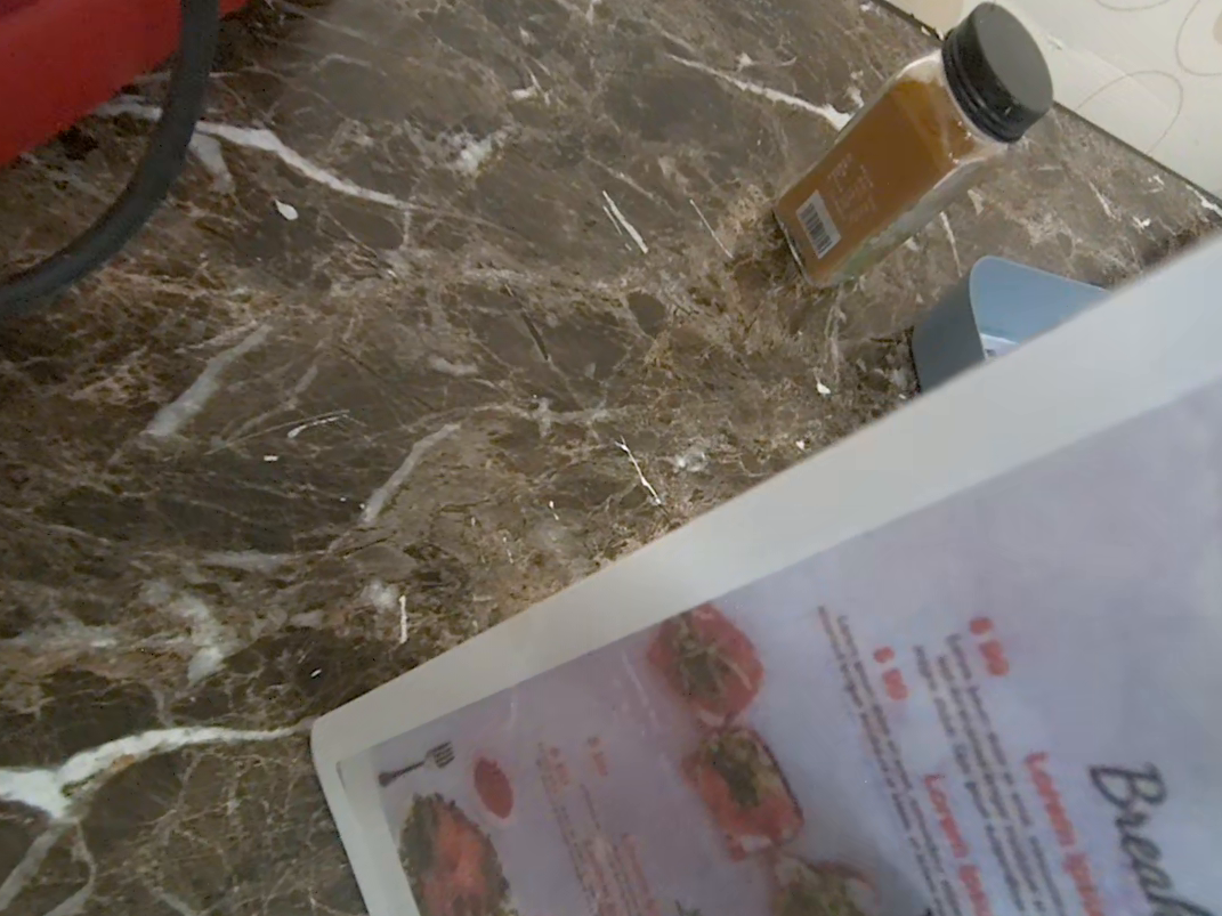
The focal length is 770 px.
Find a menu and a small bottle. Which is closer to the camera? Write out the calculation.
Menu: at (1160, 716), depth ≈ 7.8 cm
Small bottle: at (962, 98), depth ≈ 26.4 cm
Depths: 7.8 < 26.4
Closer to the camera: menu
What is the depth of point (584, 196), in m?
0.287
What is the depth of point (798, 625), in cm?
10.3
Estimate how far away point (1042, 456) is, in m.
0.081
